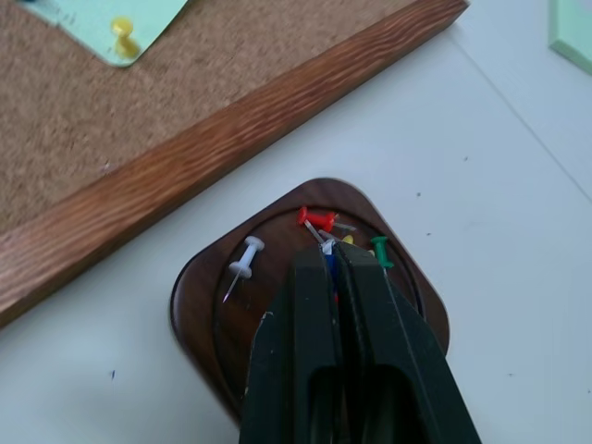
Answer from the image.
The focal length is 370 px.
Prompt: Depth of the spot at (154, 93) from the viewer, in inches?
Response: Somewhere near 5.1 inches.

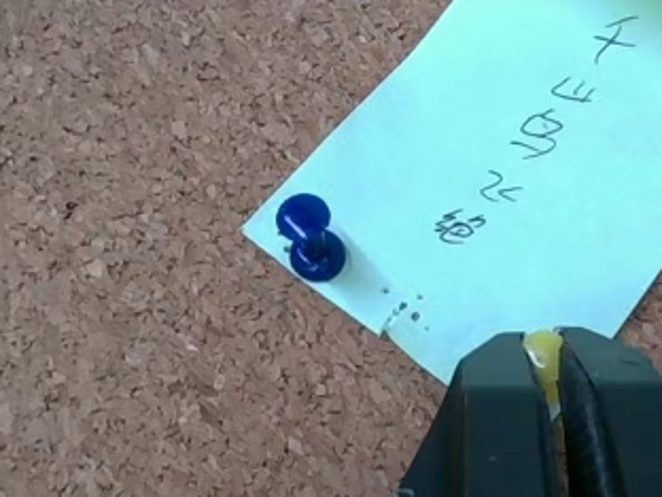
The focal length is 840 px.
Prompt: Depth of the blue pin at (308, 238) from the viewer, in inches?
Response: Somewhere near 4.3 inches.

